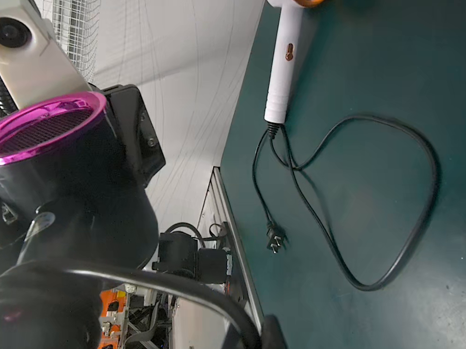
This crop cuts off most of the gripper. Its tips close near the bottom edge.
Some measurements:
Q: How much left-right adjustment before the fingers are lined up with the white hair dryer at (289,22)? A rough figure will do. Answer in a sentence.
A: The side offset from the fingertips to the white hair dryer at (289,22) works out to 55 mm to the right.
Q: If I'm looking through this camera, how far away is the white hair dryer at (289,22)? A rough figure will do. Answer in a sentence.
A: The range from the camera to the white hair dryer at (289,22) is 463 mm.
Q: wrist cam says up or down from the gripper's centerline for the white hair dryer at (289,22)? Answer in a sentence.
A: Per the wrist feed, pointing the jaws at the white hair dryer at (289,22) needs a move up.
